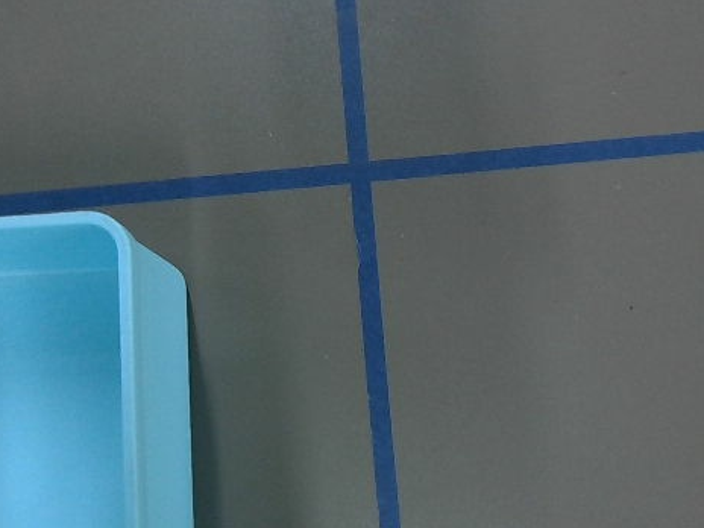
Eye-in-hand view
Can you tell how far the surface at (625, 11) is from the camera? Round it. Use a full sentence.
The picture puts the surface at (625, 11) at a depth of 36 cm.

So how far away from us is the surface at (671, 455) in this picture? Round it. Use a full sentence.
The depth at the surface at (671, 455) is 34 cm.

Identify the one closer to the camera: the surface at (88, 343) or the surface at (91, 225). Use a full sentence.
Between the surface at (88, 343) and the surface at (91, 225), the one more in the foreground is the surface at (91, 225).

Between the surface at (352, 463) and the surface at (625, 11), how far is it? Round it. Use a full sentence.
The surface at (352, 463) lies at a distance from the surface at (625, 11) of about 27 cm.

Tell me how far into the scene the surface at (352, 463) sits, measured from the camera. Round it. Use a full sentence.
The surface at (352, 463) sits 34 cm from the camera.

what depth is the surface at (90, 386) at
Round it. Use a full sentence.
The estimated depth of the surface at (90, 386) from the camera is 35 cm.

